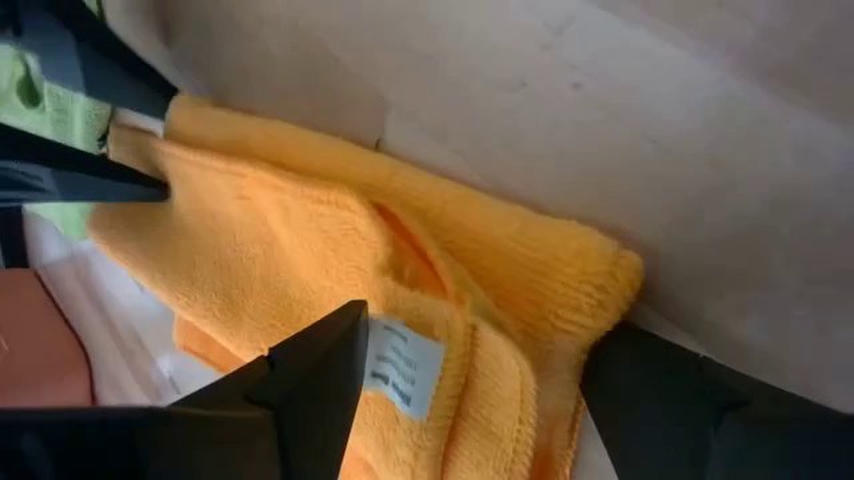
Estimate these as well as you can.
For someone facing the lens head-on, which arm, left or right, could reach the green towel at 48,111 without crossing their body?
right
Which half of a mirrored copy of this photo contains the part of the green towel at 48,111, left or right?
right
